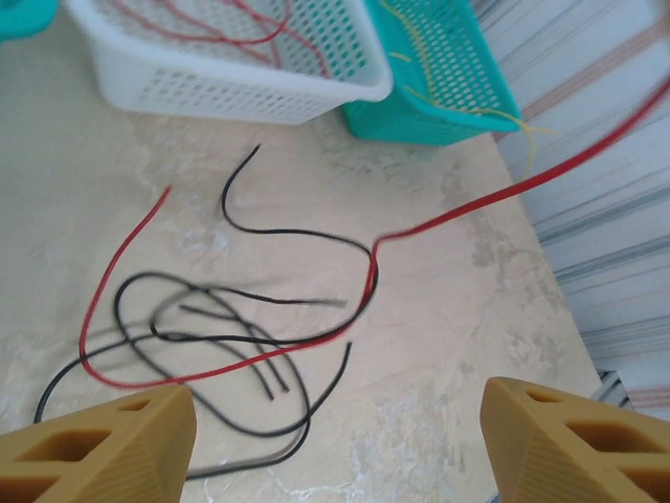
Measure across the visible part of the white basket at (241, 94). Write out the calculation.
Real size: about 24.6 cm
Opposite edges: (93, 62), (387, 62)
Size in the image = 387 - 93 = 294 px
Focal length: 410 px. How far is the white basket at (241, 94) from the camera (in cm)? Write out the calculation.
Distance from the camera = focal length * real size / size in the image = 410 * 24.6 / 294 = 34.3 cm
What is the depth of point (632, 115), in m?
0.638
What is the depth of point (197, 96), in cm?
30.8
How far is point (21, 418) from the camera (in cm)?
22.1
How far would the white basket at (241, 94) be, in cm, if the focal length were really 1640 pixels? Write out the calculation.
Distance from the camera = focal length * real size / size in the image = 1640 * 24.6 / 294 = 137.2 cm
